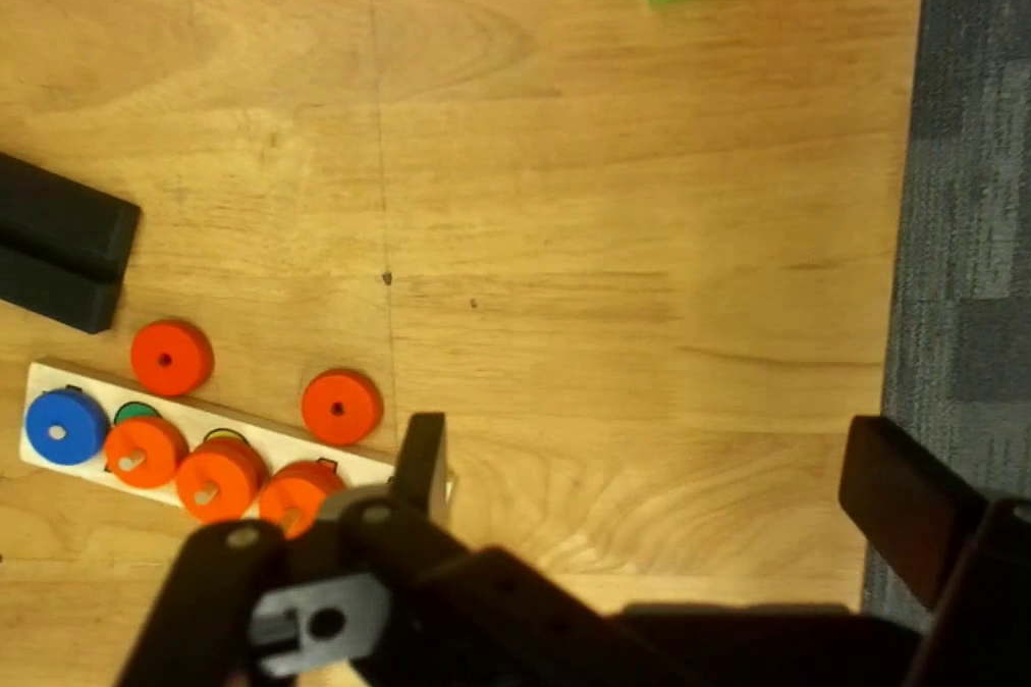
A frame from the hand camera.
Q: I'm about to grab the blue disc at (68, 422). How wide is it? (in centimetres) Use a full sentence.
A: In reality, the blue disc at (68, 422) is 3.8 cm wide.
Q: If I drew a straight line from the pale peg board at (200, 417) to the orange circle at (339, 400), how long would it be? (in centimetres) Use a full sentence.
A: The pale peg board at (200, 417) and the orange circle at (339, 400) are 7.2 cm apart.
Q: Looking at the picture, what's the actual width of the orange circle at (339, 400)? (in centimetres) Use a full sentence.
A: The breadth of the orange circle at (339, 400) is about 3.7 cm.
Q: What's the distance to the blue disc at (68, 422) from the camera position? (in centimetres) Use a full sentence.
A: The estimated depth of the blue disc at (68, 422) from the camera is 35.6 cm.
